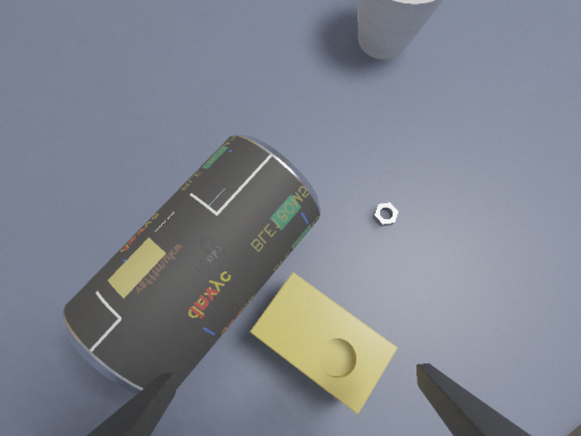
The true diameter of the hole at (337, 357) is 0.7 inches.
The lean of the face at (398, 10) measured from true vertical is 10 degrees.
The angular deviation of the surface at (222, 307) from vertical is 33 degrees.
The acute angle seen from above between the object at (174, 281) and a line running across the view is 51 degrees.
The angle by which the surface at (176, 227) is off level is 18 degrees.
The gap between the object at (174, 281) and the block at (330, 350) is 0.3 inches.
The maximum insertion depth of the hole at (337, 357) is 0.3 inches.
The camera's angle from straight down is 16 degrees.
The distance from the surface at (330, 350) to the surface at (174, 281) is 3.3 inches.
